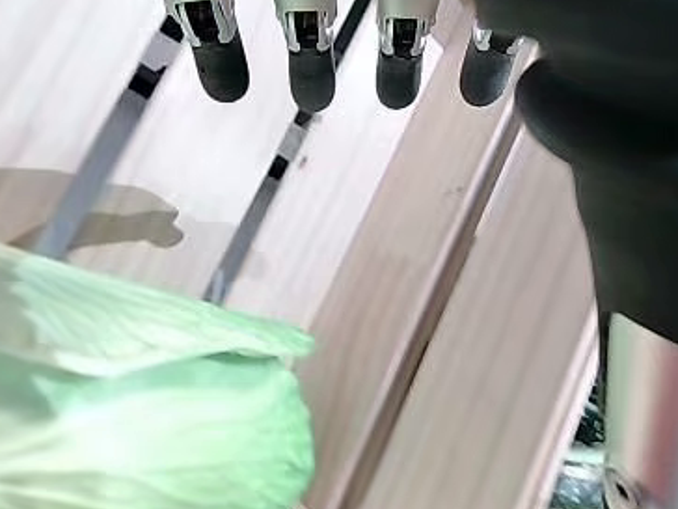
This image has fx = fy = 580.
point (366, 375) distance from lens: 280 mm
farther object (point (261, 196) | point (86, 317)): Point (261, 196)
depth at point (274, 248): 284 mm
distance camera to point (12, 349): 153 mm
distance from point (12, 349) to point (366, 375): 162 mm
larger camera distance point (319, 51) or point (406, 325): Point (406, 325)
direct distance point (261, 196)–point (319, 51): 123 mm
